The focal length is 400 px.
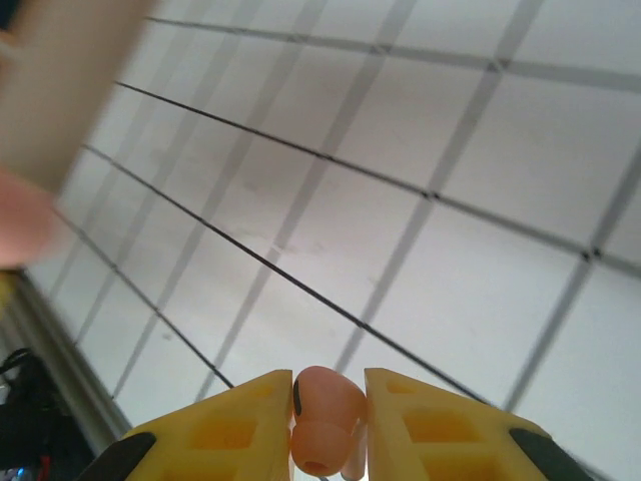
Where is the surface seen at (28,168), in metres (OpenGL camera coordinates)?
(-0.437, 0.113, -0.586)

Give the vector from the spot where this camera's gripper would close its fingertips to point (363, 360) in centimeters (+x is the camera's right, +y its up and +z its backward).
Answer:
(2.7, -4.3, -17.3)

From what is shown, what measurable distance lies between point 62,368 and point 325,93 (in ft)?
1.370

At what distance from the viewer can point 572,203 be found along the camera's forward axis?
224 mm

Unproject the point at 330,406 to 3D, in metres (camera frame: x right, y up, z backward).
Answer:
(0.002, -0.033, -0.082)

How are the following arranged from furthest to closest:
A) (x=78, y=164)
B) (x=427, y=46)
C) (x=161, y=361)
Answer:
(x=78, y=164), (x=161, y=361), (x=427, y=46)

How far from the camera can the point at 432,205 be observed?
0.268 m

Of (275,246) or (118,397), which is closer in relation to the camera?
(275,246)

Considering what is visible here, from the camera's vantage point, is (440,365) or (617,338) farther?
(440,365)

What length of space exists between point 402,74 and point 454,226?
134mm

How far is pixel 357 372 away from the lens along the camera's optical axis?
0.267m

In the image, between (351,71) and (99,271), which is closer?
(351,71)

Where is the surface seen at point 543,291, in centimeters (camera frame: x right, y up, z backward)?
(12.5, -2.6, -22.1)

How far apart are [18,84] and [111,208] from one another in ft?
0.808

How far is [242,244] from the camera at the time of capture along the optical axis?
351 mm

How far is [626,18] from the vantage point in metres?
0.234

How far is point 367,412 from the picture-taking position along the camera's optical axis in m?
0.086

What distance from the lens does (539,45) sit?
25.7cm

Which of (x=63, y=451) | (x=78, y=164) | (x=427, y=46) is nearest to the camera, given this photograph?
(x=427, y=46)

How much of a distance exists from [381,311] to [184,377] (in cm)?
19.4

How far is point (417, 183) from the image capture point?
0.278m

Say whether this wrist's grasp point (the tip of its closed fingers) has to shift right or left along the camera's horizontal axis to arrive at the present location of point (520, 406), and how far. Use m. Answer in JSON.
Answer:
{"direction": "right", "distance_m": 0.107}

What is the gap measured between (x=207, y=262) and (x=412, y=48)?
0.253 metres

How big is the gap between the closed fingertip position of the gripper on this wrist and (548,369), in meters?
0.171

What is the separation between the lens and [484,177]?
0.834ft

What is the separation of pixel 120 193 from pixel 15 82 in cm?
24.5

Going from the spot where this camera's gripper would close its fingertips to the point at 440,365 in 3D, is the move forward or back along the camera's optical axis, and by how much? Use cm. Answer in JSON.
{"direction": "forward", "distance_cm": 14.7}
